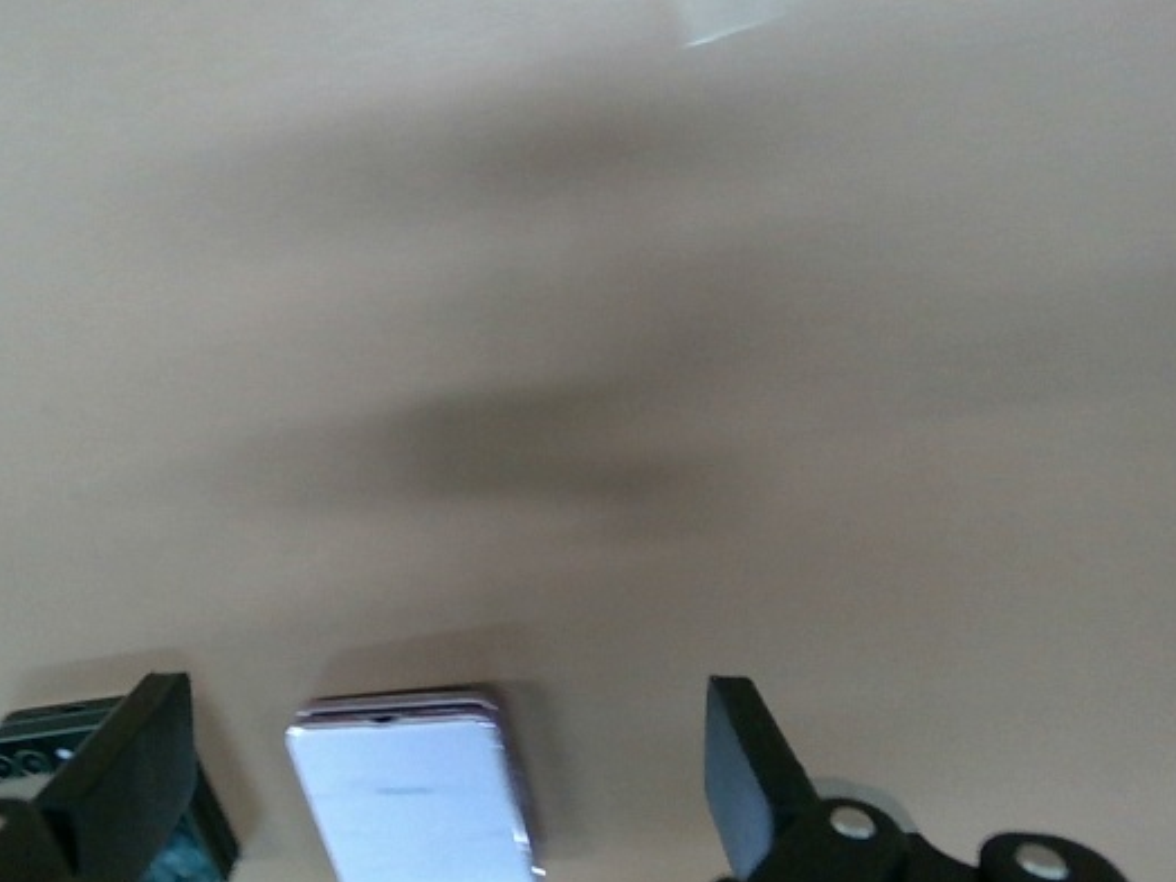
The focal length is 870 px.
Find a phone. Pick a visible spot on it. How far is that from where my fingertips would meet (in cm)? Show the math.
Where the fingertips would meet: at (450, 695), depth ≈ 16.4 cm
Phone: at (411, 777), depth ≈ 30.0 cm
Ahead = object depth − fingertip depth = 30.0 − 16.4 = 13.6 cm
Right of the fingertips ≈ -2.2 cm
Down from the fingertips ≈ 8.0 cm
Total distance = √(ahead² + right² + down²) = √(13.6² + (-2.2)² + 8.0²) = 15.9 cm
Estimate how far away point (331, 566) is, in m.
0.288
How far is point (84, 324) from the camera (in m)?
0.263
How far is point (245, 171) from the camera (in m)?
0.241
